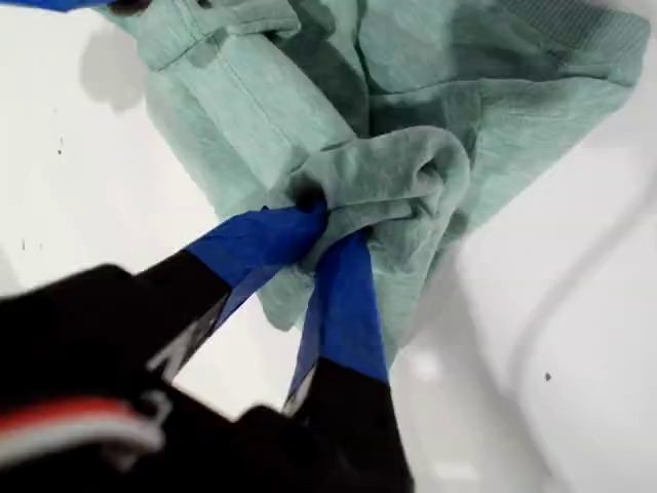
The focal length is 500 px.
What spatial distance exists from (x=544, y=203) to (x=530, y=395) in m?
0.080

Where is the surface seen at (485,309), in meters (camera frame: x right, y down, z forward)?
(0.068, 0.027, 0.213)

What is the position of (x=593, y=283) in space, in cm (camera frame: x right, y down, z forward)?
(10.2, 1.4, 19.2)

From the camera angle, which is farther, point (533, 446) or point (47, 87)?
point (47, 87)

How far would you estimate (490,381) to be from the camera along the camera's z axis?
8.57 inches

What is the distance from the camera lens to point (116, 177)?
0.295m

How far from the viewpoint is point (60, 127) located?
308mm

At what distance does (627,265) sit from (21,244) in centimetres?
35.6

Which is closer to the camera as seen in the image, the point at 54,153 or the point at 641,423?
the point at 641,423

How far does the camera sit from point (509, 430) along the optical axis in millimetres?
218

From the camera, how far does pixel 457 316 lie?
21.9 cm

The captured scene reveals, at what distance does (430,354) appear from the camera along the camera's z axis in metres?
0.228

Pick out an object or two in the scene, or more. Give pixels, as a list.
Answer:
- t-shirt [513, 122]

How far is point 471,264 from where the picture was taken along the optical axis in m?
0.211

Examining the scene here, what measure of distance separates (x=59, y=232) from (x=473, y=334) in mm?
263

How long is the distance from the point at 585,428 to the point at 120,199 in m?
0.263

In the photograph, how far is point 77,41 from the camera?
28.8 centimetres
